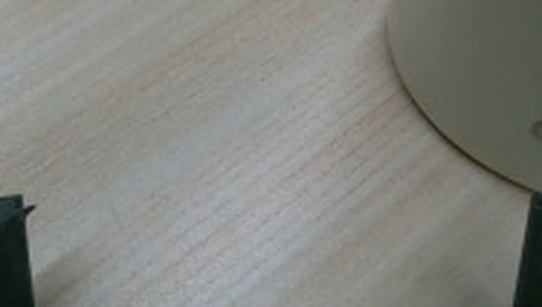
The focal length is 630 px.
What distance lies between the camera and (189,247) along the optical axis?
0.109 meters

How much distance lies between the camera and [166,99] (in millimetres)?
125

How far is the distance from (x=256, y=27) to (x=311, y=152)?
33 millimetres

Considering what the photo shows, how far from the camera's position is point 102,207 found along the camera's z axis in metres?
0.111

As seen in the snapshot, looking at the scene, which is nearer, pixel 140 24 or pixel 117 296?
pixel 117 296

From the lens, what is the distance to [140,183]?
4.50 inches

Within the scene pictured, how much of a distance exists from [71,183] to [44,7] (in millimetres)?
46

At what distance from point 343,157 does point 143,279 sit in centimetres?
4.4

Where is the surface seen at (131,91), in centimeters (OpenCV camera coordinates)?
(-2.8, -1.2, 12.5)

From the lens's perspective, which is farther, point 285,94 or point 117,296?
point 285,94

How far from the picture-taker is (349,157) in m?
0.121

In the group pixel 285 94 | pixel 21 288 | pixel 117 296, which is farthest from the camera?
pixel 285 94

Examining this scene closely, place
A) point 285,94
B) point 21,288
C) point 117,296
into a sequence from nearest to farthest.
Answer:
point 21,288 → point 117,296 → point 285,94

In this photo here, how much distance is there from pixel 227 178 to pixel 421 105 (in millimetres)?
41

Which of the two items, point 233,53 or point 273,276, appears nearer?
point 273,276

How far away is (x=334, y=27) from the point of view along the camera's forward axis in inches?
5.42

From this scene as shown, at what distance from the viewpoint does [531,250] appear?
0.088 m

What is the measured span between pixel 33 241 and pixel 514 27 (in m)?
0.086

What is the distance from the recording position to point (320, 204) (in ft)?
0.377

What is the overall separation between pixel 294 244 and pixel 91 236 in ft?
0.117

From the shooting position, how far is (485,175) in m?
0.121

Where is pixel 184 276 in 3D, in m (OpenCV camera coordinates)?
(-0.015, 0.021, 0.106)

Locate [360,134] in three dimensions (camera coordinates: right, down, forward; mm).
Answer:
(17, -4, 124)
